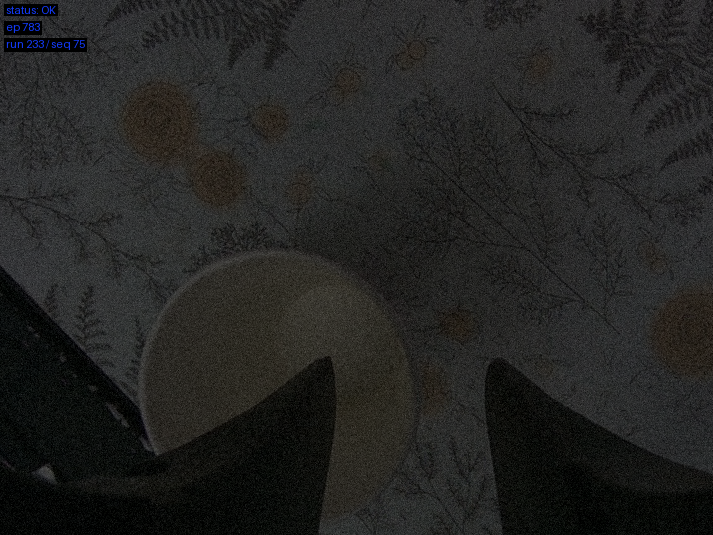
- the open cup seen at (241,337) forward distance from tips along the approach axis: 2 inches
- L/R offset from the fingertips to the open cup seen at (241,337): left by 3 inches
